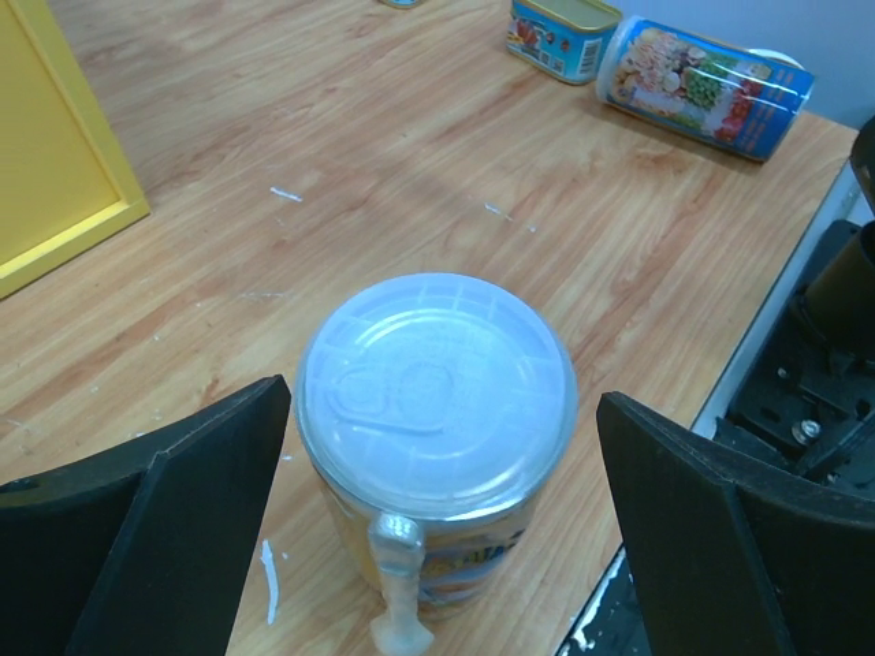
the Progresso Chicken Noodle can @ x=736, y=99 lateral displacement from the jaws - Right by 20.3 centimeters
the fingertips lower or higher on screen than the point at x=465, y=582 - Higher
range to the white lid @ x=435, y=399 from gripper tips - 2.8 centimeters
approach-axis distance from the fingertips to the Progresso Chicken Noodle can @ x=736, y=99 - 29.6 centimeters
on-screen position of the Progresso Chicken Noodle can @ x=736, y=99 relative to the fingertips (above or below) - Above
